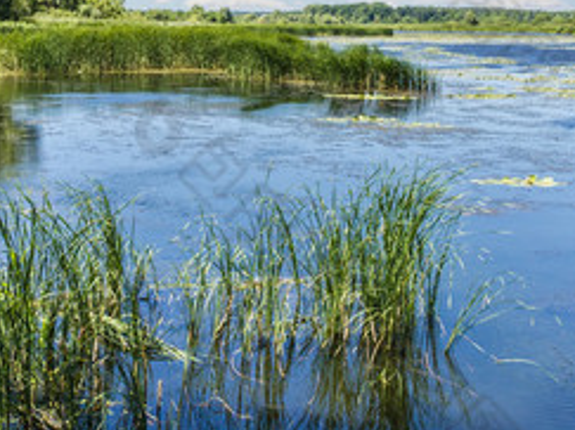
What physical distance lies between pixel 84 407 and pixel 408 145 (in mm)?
11419

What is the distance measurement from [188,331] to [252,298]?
0.45 m

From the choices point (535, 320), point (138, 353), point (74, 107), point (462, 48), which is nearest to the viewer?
point (138, 353)

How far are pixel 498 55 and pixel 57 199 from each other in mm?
46987

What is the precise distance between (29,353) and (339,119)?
15359 millimetres

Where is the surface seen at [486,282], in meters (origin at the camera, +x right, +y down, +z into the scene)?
(1.60, 0.54, 7.59)

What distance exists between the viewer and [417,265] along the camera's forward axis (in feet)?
20.2

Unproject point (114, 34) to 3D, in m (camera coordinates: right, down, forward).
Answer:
(-5.78, -6.05, 30.23)

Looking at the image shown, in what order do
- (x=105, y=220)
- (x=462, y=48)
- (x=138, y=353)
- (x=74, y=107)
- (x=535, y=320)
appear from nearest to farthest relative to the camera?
(x=138, y=353), (x=105, y=220), (x=535, y=320), (x=74, y=107), (x=462, y=48)

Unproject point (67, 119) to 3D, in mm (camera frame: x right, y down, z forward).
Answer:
(-4515, -1965, 18550)

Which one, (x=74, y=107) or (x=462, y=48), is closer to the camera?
(x=74, y=107)

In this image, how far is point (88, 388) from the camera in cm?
485

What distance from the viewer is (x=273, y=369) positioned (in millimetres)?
5626

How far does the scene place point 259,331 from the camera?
5.88m

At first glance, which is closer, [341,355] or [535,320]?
[341,355]

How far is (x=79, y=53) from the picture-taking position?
99.0 ft

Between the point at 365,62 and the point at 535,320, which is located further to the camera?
the point at 365,62

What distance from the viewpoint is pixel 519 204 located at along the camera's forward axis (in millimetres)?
11017

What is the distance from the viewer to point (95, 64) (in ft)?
101

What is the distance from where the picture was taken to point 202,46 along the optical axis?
31170 mm

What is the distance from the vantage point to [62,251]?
5.09 metres

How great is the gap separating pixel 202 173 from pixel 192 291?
19.2 feet

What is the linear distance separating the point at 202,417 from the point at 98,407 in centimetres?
63
